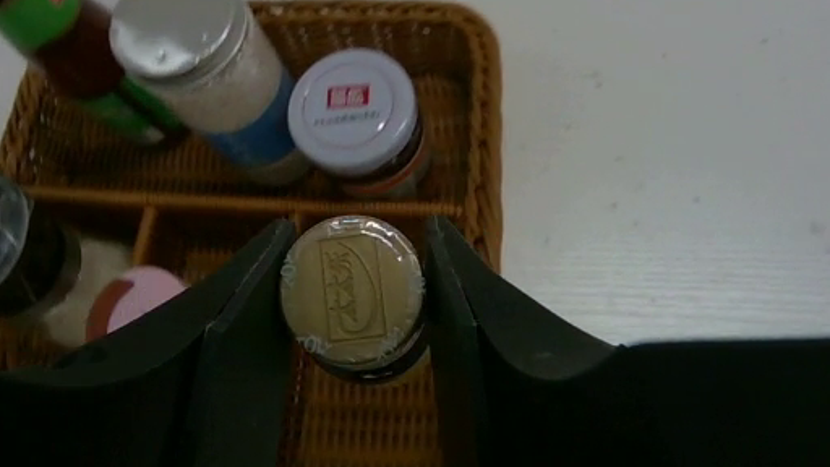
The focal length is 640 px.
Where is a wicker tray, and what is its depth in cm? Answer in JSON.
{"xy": [359, 461], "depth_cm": 32.5}
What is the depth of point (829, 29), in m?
0.390
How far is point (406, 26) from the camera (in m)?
0.375
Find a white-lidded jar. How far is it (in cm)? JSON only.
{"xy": [355, 120], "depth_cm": 29.8}
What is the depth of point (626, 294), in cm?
34.5
